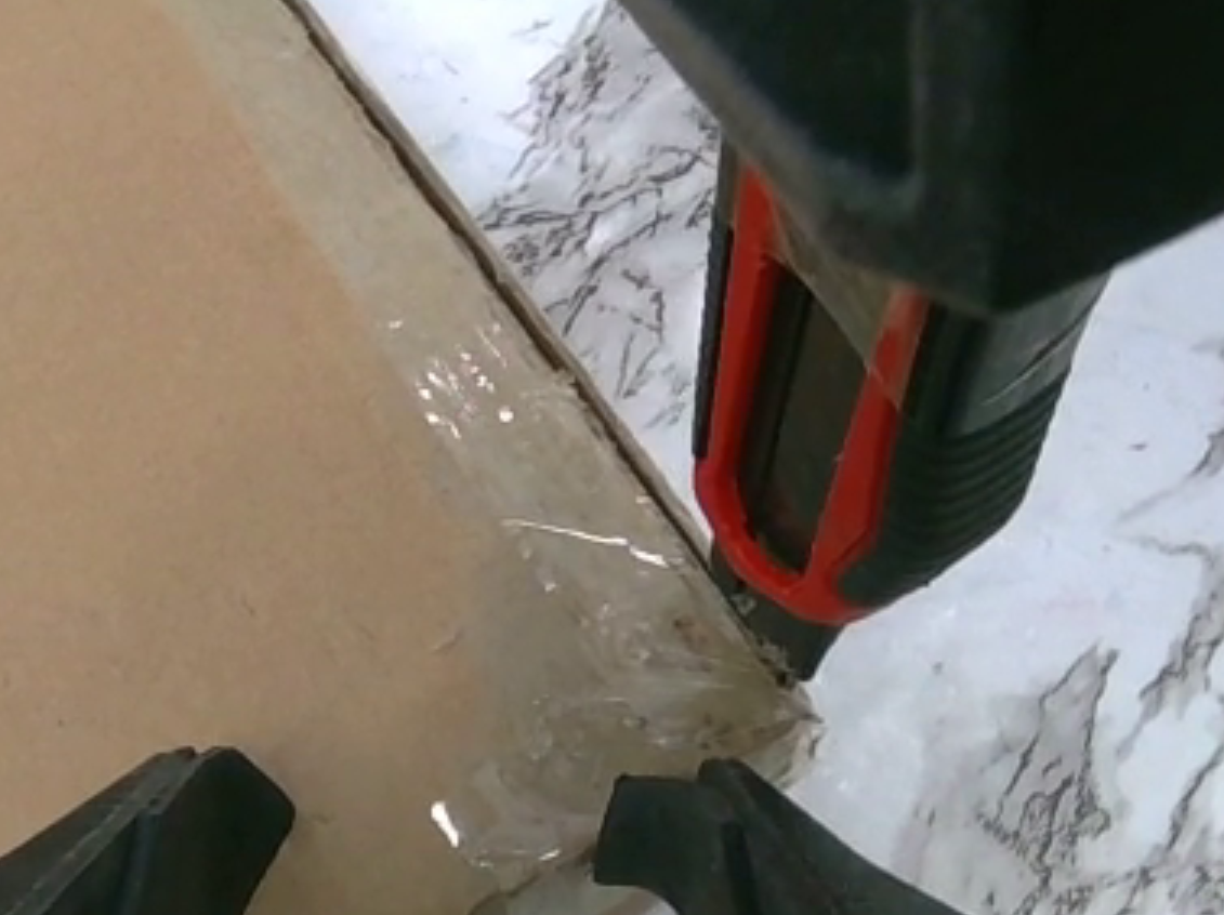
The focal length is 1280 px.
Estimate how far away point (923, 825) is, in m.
0.208
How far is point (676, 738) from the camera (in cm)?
15.6
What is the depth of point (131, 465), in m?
0.173
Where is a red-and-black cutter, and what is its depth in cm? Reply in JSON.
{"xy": [871, 433], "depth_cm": 10.1}
